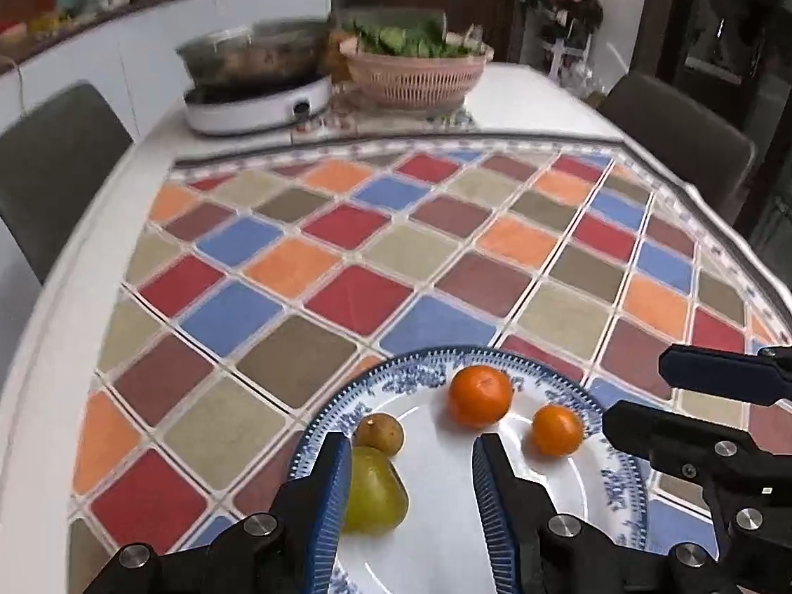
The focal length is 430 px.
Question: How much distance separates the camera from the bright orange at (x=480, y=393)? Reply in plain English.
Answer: I'd say 10.0 inches.

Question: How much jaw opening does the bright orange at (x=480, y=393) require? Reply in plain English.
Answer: Just about 1.5 inches.

